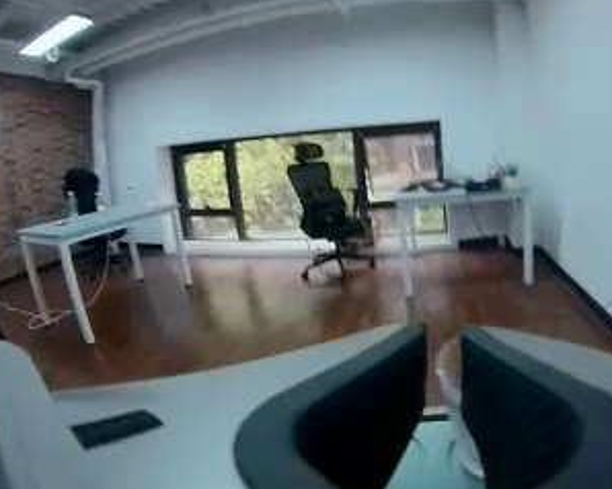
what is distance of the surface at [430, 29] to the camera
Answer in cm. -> Approximately 239.9 centimetres.
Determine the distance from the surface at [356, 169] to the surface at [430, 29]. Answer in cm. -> approx 167.7 centimetres
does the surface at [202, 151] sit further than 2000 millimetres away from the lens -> Yes.
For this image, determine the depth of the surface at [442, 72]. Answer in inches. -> Estimated at 98.9 inches.
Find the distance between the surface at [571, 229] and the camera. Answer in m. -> That's 1.534 metres.
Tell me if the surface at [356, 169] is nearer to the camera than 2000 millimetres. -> No.
